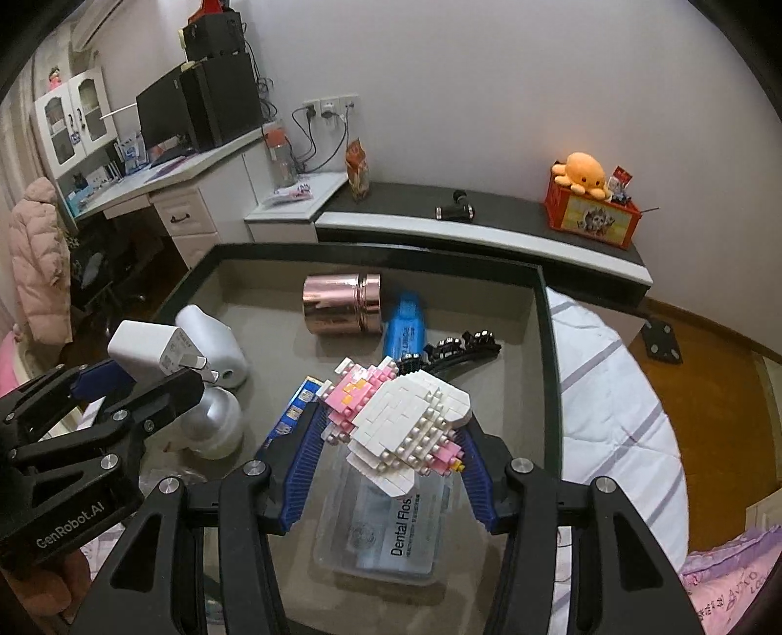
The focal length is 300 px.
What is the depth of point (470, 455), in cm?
8.7
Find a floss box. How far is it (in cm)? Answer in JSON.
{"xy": [386, 533], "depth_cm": 11.4}
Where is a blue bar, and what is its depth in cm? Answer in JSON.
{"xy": [403, 325], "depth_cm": 21.0}
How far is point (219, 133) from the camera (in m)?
0.776
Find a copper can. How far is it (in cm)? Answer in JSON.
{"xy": [342, 303], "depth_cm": 19.9}
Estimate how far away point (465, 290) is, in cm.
21.2
